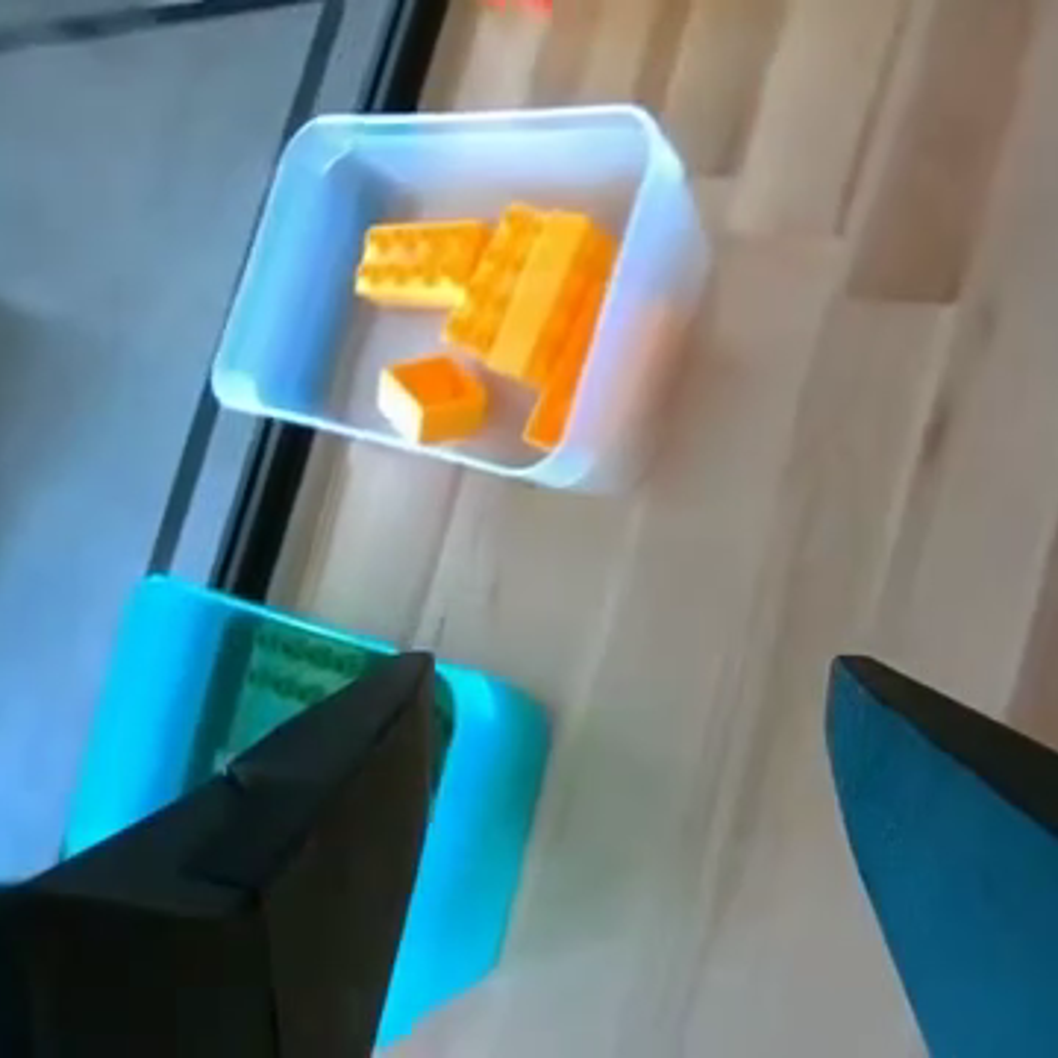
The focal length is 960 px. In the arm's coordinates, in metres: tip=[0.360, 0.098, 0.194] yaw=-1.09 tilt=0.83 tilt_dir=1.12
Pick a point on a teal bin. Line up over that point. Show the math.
Teal bin: pixel (221, 662)
Spot straight below the gripper: (984, 768)
Error right in the picture ≈ -0.317 m
Error up in the picture ≈ 0.056 m
Picture right, in the arm's axes = (cos(yaw), sin(yaw)) = (cos(-1.09), sin(-1.09)) = (0.462, -0.887)
Picture up, in the arm's axes = (-sin(yaw), cos(yaw)) = (0.887, 0.462)
Move = error right × picture right + error up × picture up = -0.317 × (0.462, -0.887) + 0.056 × (0.887, 0.462) = (-0.097, 0.307) m
Goal = tip + move = (0.360, 0.098) + (-0.097, 0.307) = (0.263, 0.405) m
Distance to move = √((-0.097)² + 0.307²) = 0.322 m
Lined up already (within 0.02 m)? 0.322 ≥ 0.02, so no
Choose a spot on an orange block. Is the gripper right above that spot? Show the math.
Orange block: pixel (418, 254)
Spot straight below the gripper: (984, 768)
Error right in the picture ≈ -0.197 m
Error up in the picture ≈ 0.223 m
Picture right, in the arm's axes = (cos(yaw), sin(yaw)) = (cos(-1.09), sin(-1.09)) = (0.462, -0.887)
Picture up, in the arm's axes = (-sin(yaw), cos(yaw)) = (0.887, 0.462)
Move = error right × picture right + error up × picture up = -0.197 × (0.462, -0.887) + 0.223 × (0.887, 0.462) = (0.107, 0.278) m
Goal = tip + move = (0.360, 0.098) + (0.107, 0.278) = (0.467, 0.376) m
Distance to move = √(0.107² + 0.278²) = 0.298 m
Lined up (within 0.02 m)? 0.298 ≥ 0.02, so no
